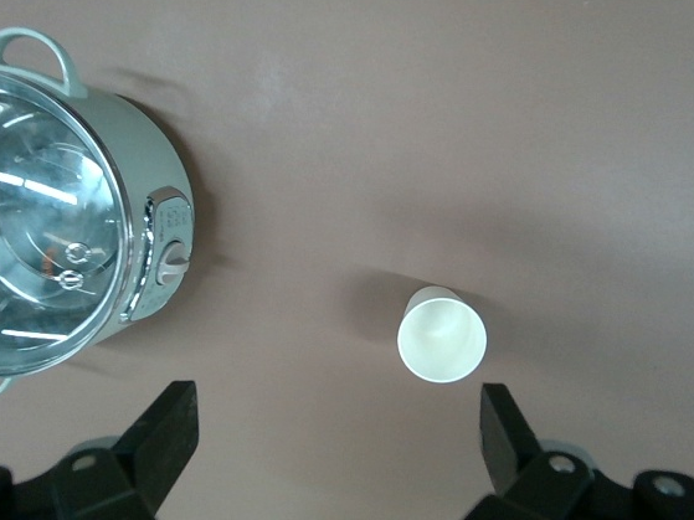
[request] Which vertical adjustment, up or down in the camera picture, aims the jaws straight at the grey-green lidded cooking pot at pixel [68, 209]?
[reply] up
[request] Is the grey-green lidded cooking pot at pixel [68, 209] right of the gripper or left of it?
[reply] left
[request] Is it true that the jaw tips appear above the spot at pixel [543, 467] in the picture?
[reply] yes
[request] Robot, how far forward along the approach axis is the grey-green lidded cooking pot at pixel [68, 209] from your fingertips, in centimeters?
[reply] about 28.2 centimeters
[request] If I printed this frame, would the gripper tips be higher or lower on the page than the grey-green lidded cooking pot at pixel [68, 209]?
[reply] lower
